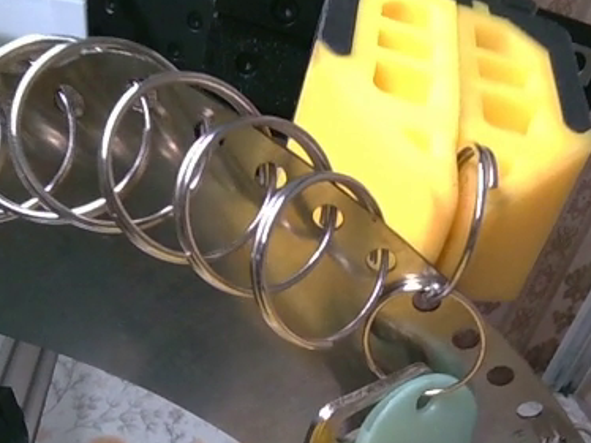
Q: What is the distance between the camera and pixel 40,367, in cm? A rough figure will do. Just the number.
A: 67
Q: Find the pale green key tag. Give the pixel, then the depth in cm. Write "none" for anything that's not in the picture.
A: 416,431, 10 cm
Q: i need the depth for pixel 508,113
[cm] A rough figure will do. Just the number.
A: 11
